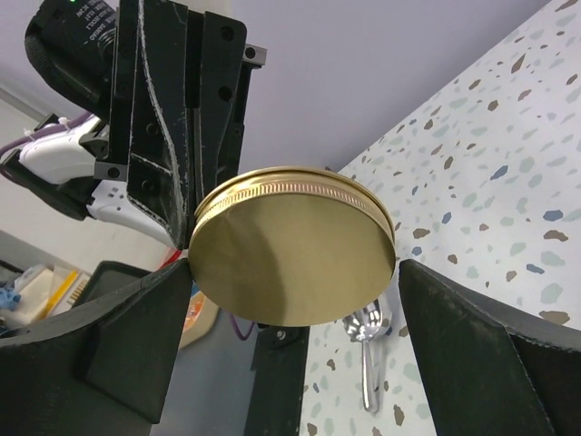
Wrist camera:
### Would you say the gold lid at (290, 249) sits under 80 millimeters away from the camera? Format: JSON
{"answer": false}

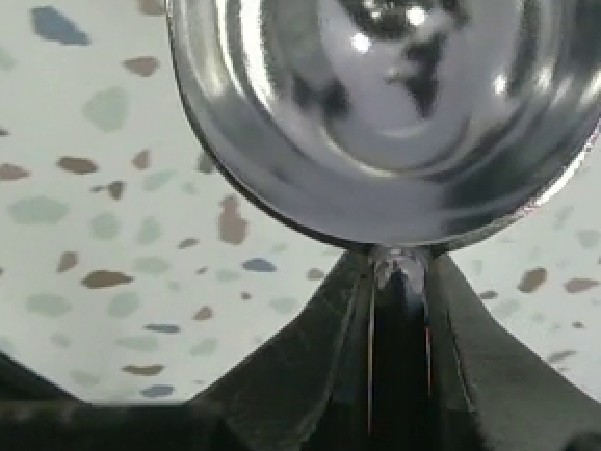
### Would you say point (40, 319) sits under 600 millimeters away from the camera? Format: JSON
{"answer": true}

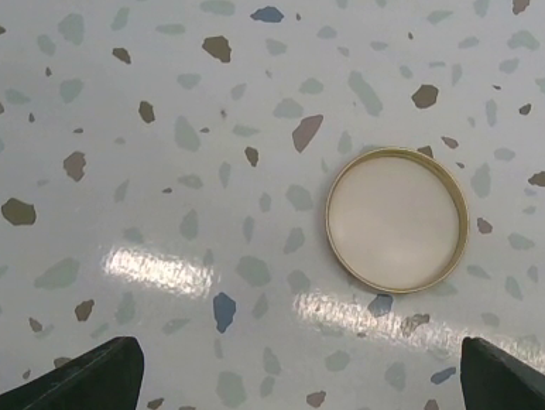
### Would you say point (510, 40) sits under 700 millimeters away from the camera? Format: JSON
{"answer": true}

